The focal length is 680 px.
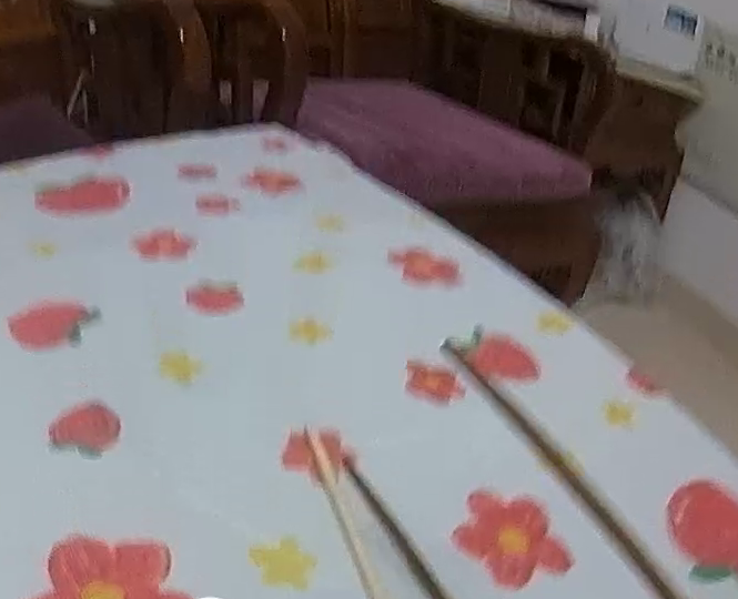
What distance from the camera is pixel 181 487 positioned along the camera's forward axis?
0.278 m

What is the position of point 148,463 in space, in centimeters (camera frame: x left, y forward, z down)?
(9.8, 28.6, 7.2)

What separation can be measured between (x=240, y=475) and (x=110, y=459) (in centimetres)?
6.0

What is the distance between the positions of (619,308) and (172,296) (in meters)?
1.507

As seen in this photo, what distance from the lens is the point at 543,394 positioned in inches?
15.52

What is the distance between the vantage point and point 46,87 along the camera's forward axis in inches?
43.45

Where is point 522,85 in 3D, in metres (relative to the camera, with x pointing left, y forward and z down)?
(-0.328, 1.342, -0.447)

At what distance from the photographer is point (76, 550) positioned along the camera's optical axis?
9.35 inches

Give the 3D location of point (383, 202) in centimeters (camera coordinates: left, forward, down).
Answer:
(-1.5, 59.2, -8.5)

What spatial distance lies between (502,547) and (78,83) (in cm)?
102.9

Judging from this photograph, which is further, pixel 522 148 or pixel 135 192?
pixel 522 148

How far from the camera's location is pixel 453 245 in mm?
541

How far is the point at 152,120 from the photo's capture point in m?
0.820

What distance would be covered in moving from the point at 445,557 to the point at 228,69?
2.606 feet

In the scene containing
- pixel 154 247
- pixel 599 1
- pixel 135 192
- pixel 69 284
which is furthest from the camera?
pixel 599 1

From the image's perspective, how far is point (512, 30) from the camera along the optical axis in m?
1.323

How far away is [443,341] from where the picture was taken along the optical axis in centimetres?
41.8

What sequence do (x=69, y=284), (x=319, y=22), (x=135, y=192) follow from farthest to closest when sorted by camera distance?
(x=319, y=22), (x=135, y=192), (x=69, y=284)

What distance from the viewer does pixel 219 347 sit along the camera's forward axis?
1.210 feet

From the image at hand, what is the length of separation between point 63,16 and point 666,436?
3.671 feet

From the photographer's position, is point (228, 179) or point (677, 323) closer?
point (228, 179)

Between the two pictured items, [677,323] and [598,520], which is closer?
[598,520]

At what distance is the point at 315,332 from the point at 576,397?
6.38 inches
